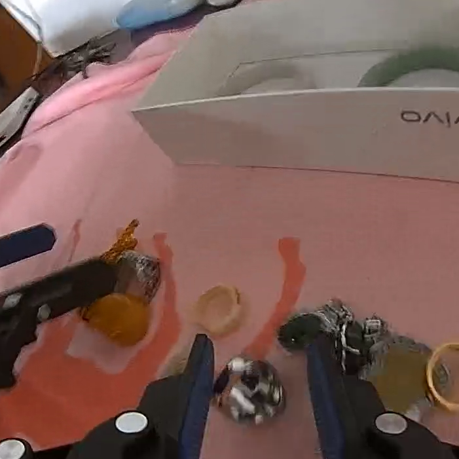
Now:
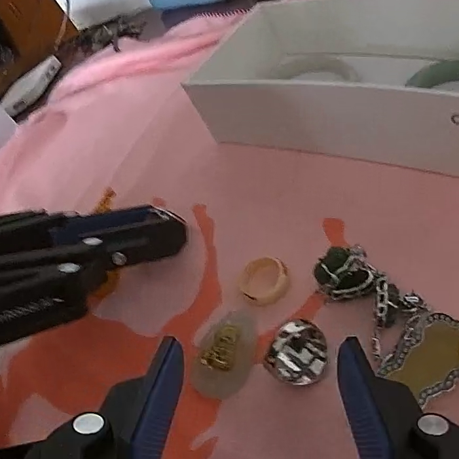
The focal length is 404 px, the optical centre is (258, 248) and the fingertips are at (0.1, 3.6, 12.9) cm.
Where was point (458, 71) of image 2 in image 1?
[418, 60]
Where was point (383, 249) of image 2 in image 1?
[341, 268]
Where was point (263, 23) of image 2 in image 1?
[210, 35]
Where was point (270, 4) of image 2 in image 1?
[219, 14]
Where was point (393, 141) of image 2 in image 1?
[344, 148]
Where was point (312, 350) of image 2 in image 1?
[265, 387]
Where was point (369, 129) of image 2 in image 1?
[315, 137]
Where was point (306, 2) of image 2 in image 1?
[253, 7]
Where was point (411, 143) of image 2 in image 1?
[363, 147]
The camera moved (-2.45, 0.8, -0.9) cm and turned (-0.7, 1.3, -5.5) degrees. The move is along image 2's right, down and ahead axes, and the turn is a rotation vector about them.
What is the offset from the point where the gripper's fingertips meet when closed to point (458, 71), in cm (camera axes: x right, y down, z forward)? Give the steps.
Match in image 1: (418, 60)
Lens distortion: too large to triangulate
Estimated depth ≈ 18.7 cm
Right of the camera ≈ 11.0 cm
Down from the camera ≈ -9.8 cm
From the fingertips = (right, down, depth) - fingertips = (11.0, -9.8, 18.7) - (0.1, 3.6, 12.9) = (10.9, -13.4, 5.8) cm
Between the fingers? no
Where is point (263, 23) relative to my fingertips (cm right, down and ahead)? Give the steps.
Match in image 1: (210, 35)
Lens distortion: large, but it mostly cancels out here
With the camera's turn undone = (210, 35) rotated by (0.7, -1.3, 5.5) degrees = (221, 24)
Parallax in x = 221 - 263 = -42 px
Pixels from centre = 221 - 258 = -37 px
Depth = (focal length * move right - pixels from centre * move ahead) / parallax = (404 * (-2.45) - (-37) * (-0.9)) / (-42) = (-989.8 - 33.3) / (-42) = -1023.1 / (-42) = 24.4 cm
Right of the camera ≈ 0.3 cm
Down from the camera ≈ -15.4 cm
From the fingertips = (right, down, depth) - fingertips = (0.3, -15.4, 24.4) - (0.1, 3.6, 12.9) = (0.2, -19.0, 11.5) cm
Between the fingers? no
